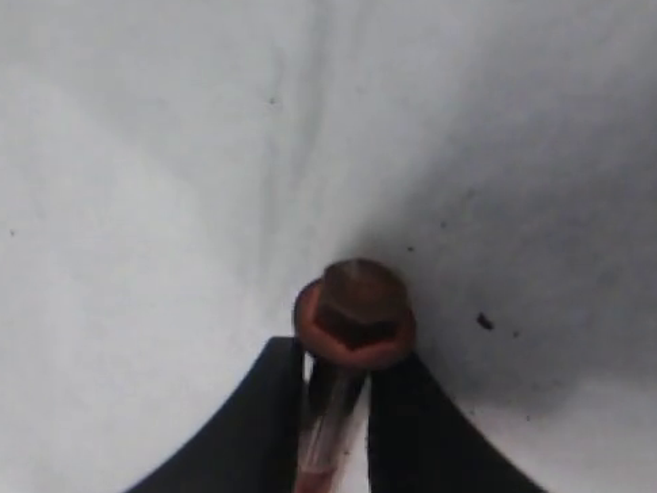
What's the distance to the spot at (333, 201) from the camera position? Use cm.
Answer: Approximately 11 cm
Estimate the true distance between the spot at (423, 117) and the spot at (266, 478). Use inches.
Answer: Approximately 2 in
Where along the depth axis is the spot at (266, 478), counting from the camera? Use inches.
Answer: Approximately 3 in
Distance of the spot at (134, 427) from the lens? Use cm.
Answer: Approximately 17 cm
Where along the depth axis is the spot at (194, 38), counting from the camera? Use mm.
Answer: Approximately 108 mm
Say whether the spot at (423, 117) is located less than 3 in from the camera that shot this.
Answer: No
